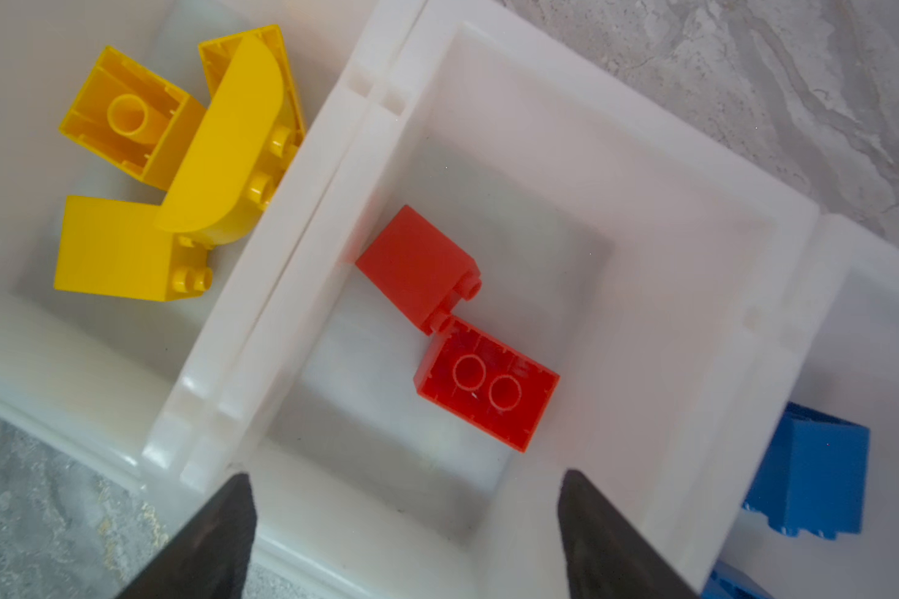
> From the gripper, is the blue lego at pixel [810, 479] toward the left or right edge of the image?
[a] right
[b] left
a
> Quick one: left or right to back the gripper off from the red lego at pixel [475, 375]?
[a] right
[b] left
b
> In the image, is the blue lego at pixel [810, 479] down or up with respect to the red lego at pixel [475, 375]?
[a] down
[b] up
a
